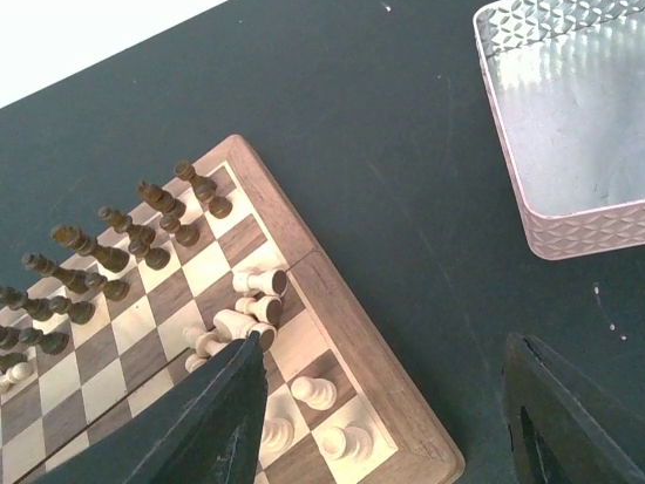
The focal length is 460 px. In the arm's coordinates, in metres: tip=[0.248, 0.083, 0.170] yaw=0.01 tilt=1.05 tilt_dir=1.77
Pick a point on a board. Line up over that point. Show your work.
Board: pixel (121, 361)
Going straight down, the gripper lands at: (484, 439)
Offset right in the image ≈ -0.223 m
Offset up in the image ≈ 0.047 m
Image right, in the arm's axes = (cos(yaw), sin(yaw)) = (cos(0.01), sin(0.01)) = (1.000, 0.010)
Image up, in the arm's axes = (-sin(yaw), cos(yaw)) = (-0.010, 1.000)
Move = offset right * image right + offset up * image up = -0.223 * (1.000, 0.010) + 0.047 * (-0.010, 1.000) = (-0.223, 0.045) m
Target = tip + move = (0.248, 0.083) + (-0.223, 0.045) = (0.025, 0.128) m
Length of the move = sqrt((-0.223)^2 + 0.045^2) = 0.227 m
Lined up before moving (within 0.02 m)? 0.227 >= 0.02, so no
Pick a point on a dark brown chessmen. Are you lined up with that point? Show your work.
Dark brown chessmen: pixel (121, 220)
Going straight down, the gripper lands at: (484, 439)
Offset right in the image ≈ -0.226 m
Offset up in the image ≈ 0.136 m
Image right, in the arm's axes = (cos(yaw), sin(yaw)) = (cos(0.01), sin(0.01)) = (1.000, 0.010)
Image up, in the arm's axes = (-sin(yaw), cos(yaw)) = (-0.010, 1.000)
Move = offset right * image right + offset up * image up = -0.226 * (1.000, 0.010) + 0.136 * (-0.010, 1.000) = (-0.227, 0.134) m
Target = tip + move = (0.248, 0.083) + (-0.227, 0.134) = (0.021, 0.217) m
Length of the move = sqrt((-0.227)^2 + 0.134^2) = 0.264 m
Lined up (within 0.02 m)? 0.264 >= 0.02, so no
